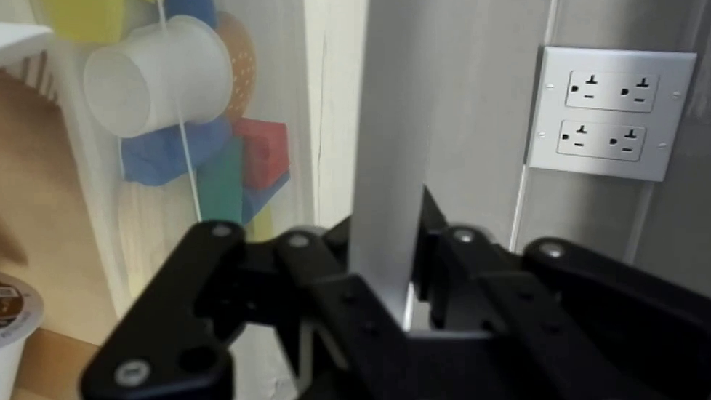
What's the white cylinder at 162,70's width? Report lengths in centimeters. about 4.2 cm
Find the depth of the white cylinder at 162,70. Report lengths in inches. about 8.4 in
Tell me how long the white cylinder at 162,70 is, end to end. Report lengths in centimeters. about 6.2 cm
